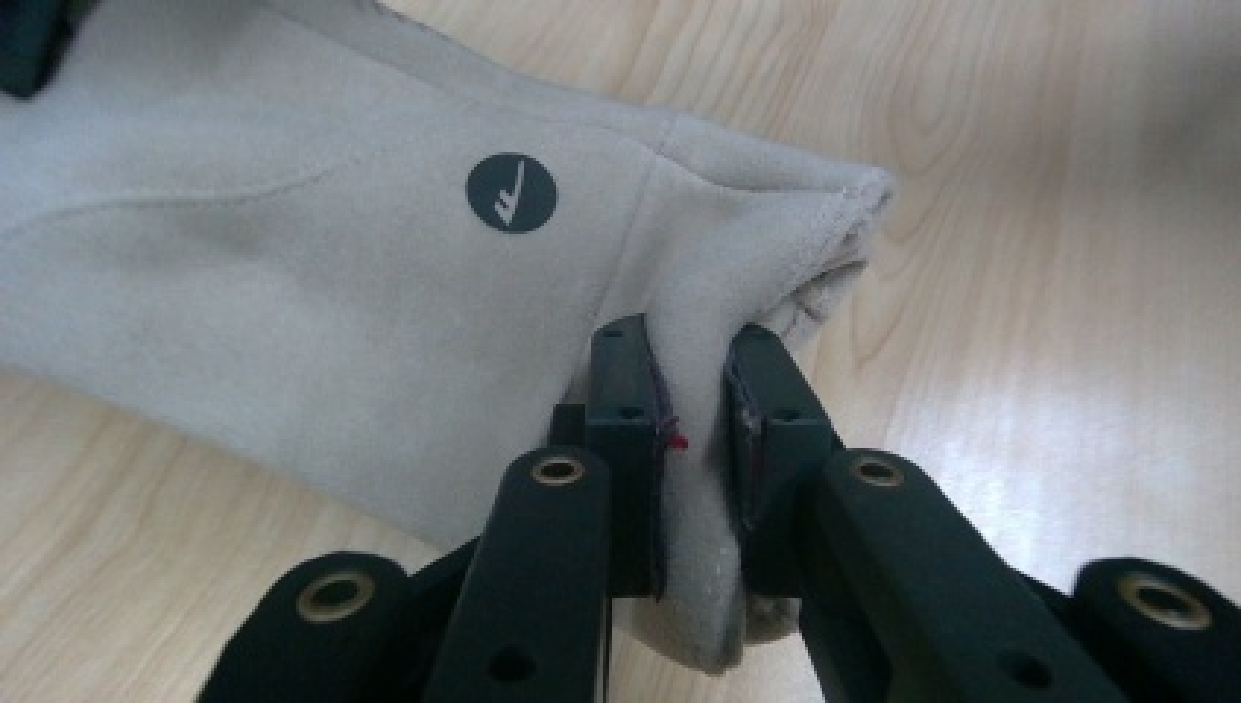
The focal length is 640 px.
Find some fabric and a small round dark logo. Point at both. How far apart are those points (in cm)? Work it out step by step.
Fabric: pixel (358, 139), depth ≈ 16.9 cm
Small round dark logo: pixel (510, 186), depth ≈ 16.3 cm
Difference in the image plane ≈ 4.4 cm
Depth difference = 16.9 - 16.3 = 0.6 cm
Distance = sqrt(difference in the image plane^2 + depth difference^2) = sqrt(4.4^2 + 0.6^2) = 4.4 cm
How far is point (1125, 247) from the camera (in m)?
0.189
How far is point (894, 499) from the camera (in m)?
0.068
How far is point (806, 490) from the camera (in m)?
0.077
